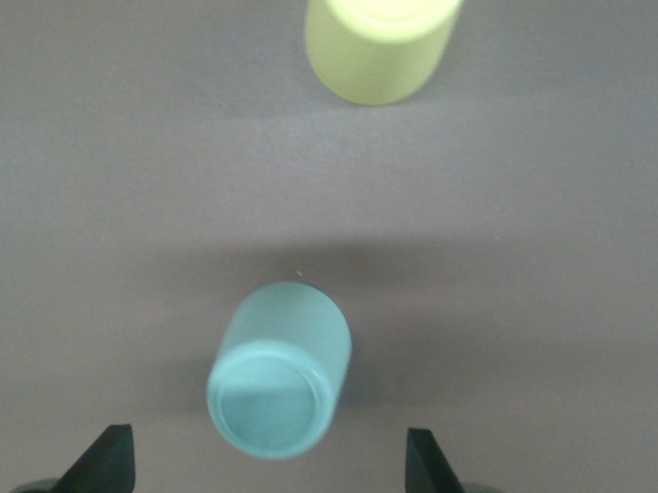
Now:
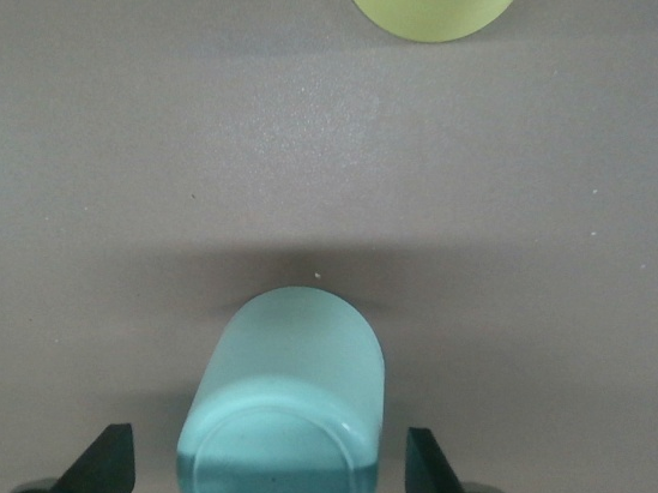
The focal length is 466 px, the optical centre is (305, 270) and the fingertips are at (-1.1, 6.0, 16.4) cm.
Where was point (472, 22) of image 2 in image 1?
[403, 90]
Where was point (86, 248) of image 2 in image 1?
[131, 258]
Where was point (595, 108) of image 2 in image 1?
[493, 149]
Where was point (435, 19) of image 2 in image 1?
[377, 88]
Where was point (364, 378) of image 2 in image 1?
[333, 344]
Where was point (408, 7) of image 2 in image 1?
[356, 80]
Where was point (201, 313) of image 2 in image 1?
[217, 303]
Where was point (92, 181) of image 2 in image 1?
[134, 210]
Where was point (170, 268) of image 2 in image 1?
[193, 270]
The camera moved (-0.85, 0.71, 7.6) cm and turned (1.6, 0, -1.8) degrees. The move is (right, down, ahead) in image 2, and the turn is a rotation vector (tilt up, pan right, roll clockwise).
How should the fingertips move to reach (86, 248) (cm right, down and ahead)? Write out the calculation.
In image 1: (131, 258)
Lens distortion: small
With the camera's turn undone = (131, 258) rotated by (-1.6, 0, 1.8) degrees = (131, 266)
Disparity in x = 131 − 86 = 45 px
Pixels from centre = 131 − 305 = -174 px
Depth = (focal length × move right − pixels from centre × move ahead) ÷ disparity = (466 × (-0.85) − (-174) × 7.6) ÷ 45 = (-396.1 − (-1322.4)) ÷ 45 = 926.3 ÷ 45 = 20.6 cm
Right of the camera = (x − centre x) × depth ÷ focal length = (86 − 305) × 20.6 ÷ 466 = -9.7 cm
Down from the camera = (y − centre y) × depth ÷ focal length = (248 − 270) × 20.6 ÷ 466 = -1.0 cm
From the fingertips = (right, down, depth) − fingertips = (-9.7, -1.0, 20.6) − (-1.1, 6.0, 16.4) = (-8.6, -7.0, 4.2) cm
Would the fingertips close on that exact spot? no
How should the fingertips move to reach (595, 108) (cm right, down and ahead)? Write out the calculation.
In image 1: (493, 149)
Lens distortion: small
With the camera's turn undone = (493, 149) rotated by (-1.6, 0, 1.8) degrees = (495, 169)
Disparity in x = 495 − 595 = -100 px
Pixels from centre = 495 − 305 = 190 px
Depth = (focal length × move right − pixels from centre × move ahead) ÷ disparity = (466 × (-0.85) − 190 × 7.6) ÷ (-100) = (-396.1 − 1444) ÷ (-100) = -1840.1 ÷ (-100) = 18.4 cm
Right of the camera ≈ 11.6 cm
Down from the camera ≈ -6.5 cm
From the fingertips = (right, down, depth) − fingertips = (11.6, -6.5, 18.4) − (-1.1, 6.0, 16.4) = (12.7, -12.5, 2.0) cm
Would the fingertips close on that exact spot? no
